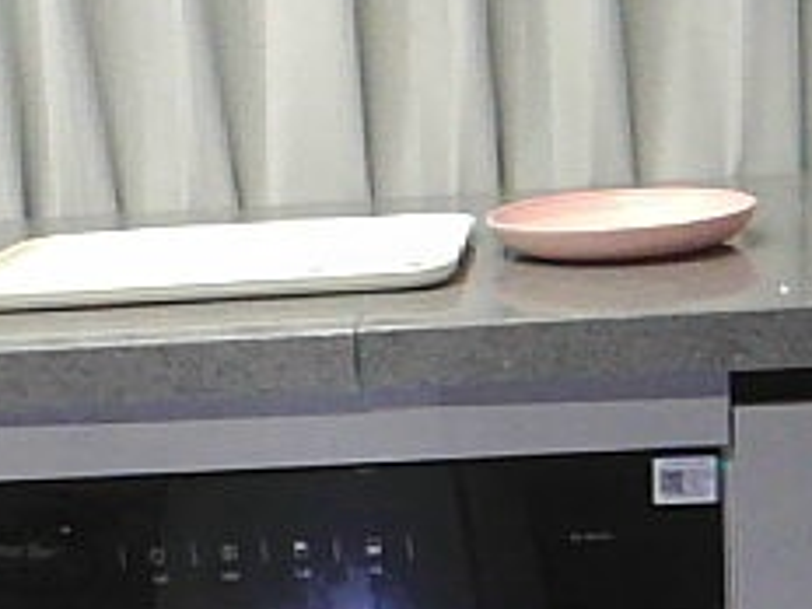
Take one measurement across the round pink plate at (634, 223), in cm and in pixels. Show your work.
Physical span ≈ 18.4 cm
Edges: (499, 231), (747, 218)
Span in pixels = √((747 − 499)² + (231 − 218)²) = 248 px
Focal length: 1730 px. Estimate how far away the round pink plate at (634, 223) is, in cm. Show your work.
Depth = focal length × physical span / span in pixels = 1730 × 18.4 / 248 = 128.4 cm
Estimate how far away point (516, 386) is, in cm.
105.0
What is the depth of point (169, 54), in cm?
164.7
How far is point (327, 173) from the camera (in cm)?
166.4
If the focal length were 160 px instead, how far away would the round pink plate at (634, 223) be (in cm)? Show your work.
Depth = focal length × physical span / span in pixels = 160 × 18.4 / 248 = 11.9 cm
